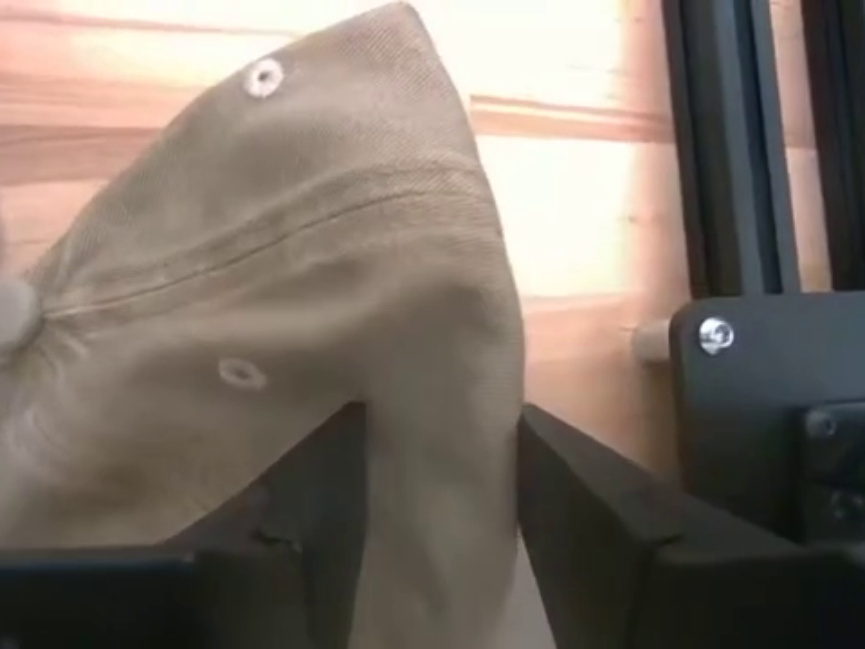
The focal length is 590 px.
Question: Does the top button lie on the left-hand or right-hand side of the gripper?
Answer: left

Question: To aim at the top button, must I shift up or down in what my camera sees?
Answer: up

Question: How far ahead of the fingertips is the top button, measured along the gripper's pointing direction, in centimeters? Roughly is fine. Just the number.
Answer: 2

